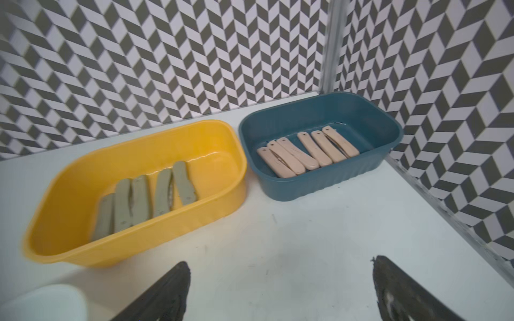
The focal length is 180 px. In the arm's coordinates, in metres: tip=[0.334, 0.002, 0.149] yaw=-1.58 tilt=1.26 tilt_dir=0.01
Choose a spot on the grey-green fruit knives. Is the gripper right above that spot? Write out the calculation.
Grey-green fruit knives: at (140, 199)
Where the gripper would land: (273, 314)
Gap right in the image ≈ -0.201 m
Gap up in the image ≈ 0.130 m
Image right, in the arm's axes = (cos(yaw), sin(yaw)) = (cos(-1.58), sin(-1.58)) = (-0.009, -1.000)
Image up, in the arm's axes = (-sin(yaw), cos(yaw)) = (1.000, -0.009)
Move = gap right × image right + gap up × image up = -0.201 × (-0.009, -1.000) + 0.130 × (1.000, -0.009) = (0.132, 0.200) m
Goal = tip + move = (0.334, 0.002) + (0.132, 0.200) = (0.466, 0.202) m
Distance to move = √(0.132² + 0.200²) = 0.240 m
Lined up (within 0.02 m)? 0.240 ≥ 0.02, so no
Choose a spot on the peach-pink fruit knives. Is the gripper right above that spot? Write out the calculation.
Peach-pink fruit knives: at (314, 150)
Where the gripper would land: (273, 314)
Gap right in the image ≈ 0.083 m
Gap up in the image ≈ 0.222 m
Image right, in the arm's axes = (cos(yaw), sin(yaw)) = (cos(-1.58), sin(-1.58)) = (-0.009, -1.000)
Image up, in the arm's axes = (-sin(yaw), cos(yaw)) = (1.000, -0.009)
Move = gap right × image right + gap up × image up = 0.083 × (-0.009, -1.000) + 0.222 × (1.000, -0.009) = (0.221, -0.085) m
Goal = tip + move = (0.334, 0.002) + (0.221, -0.085) = (0.555, -0.083) m
Distance to move = √(0.221² + (-0.085)²) = 0.237 m
Lined up (within 0.02 m)? 0.237 ≥ 0.02, so no
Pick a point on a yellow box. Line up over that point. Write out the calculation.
Yellow box: at (138, 250)
Where the gripper would land: (273, 314)
Gap right in the image ≈ -0.166 m
Gap up in the image ≈ 0.056 m
Image right, in the arm's axes = (cos(yaw), sin(yaw)) = (cos(-1.58), sin(-1.58)) = (-0.009, -1.000)
Image up, in the arm's axes = (-sin(yaw), cos(yaw)) = (1.000, -0.009)
Move = gap right × image right + gap up × image up = -0.166 × (-0.009, -1.000) + 0.056 × (1.000, -0.009) = (0.057, 0.165) m
Goal = tip + move = (0.334, 0.002) + (0.057, 0.165) = (0.391, 0.167) m
Distance to move = √(0.057² + 0.165²) = 0.175 m
Already lined up (within 0.02 m)? 0.175 ≥ 0.02, so no
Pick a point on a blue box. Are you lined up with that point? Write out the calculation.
Blue box: at (320, 183)
Where the gripper would land: (273, 314)
Gap right in the image ≈ 0.074 m
Gap up in the image ≈ 0.139 m
Image right, in the arm's axes = (cos(yaw), sin(yaw)) = (cos(-1.58), sin(-1.58)) = (-0.009, -1.000)
Image up, in the arm's axes = (-sin(yaw), cos(yaw)) = (1.000, -0.009)
Move = gap right × image right + gap up × image up = 0.074 × (-0.009, -1.000) + 0.139 × (1.000, -0.009) = (0.138, -0.075) m
Goal = tip + move = (0.334, 0.002) + (0.138, -0.075) = (0.472, -0.073) m
Distance to move = √(0.138² + (-0.075)²) = 0.157 m
Lined up (within 0.02 m)? 0.157 ≥ 0.02, so no
